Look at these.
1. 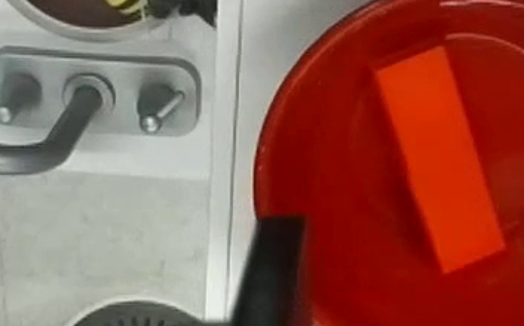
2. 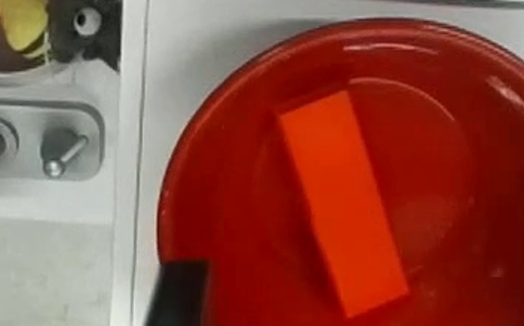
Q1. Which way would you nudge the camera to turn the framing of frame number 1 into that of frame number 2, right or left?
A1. Right.

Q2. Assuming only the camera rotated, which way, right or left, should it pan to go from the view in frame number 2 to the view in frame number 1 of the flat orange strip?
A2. Left.

